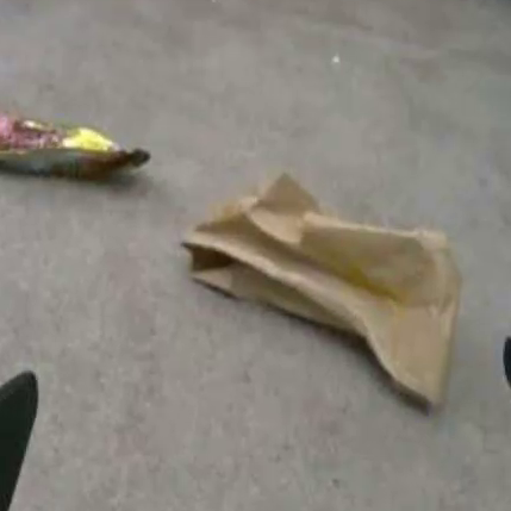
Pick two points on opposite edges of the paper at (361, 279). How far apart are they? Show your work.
Real span ≈ 15.8 cm
Opposite edges: (225, 205), (454, 330)
Span in the image = sqrt((454 - 225)^2 + (330 - 205)^2) = 261 px
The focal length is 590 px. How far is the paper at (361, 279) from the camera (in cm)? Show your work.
Depth = focal length * real span / span in the image = 590 * 15.8 / 261 = 35.7 cm
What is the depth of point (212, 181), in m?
0.523
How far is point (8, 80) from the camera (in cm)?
63.9
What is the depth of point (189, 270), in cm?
43.0
